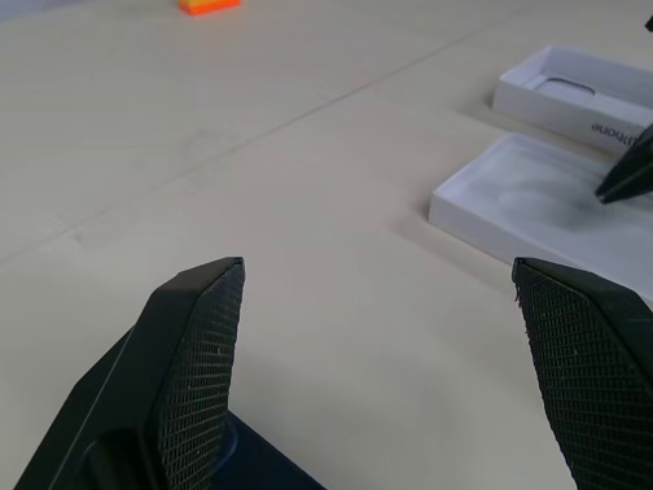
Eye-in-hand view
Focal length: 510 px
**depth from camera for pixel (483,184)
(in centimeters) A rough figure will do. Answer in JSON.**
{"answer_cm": 31}

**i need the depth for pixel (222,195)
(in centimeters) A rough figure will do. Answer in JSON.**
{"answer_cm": 31}

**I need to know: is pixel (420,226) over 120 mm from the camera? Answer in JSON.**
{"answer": true}

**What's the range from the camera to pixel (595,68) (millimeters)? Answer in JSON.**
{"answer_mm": 395}

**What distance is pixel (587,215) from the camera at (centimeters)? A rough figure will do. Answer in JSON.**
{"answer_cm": 28}

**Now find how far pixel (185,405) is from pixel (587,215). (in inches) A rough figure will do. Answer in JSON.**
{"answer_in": 11}

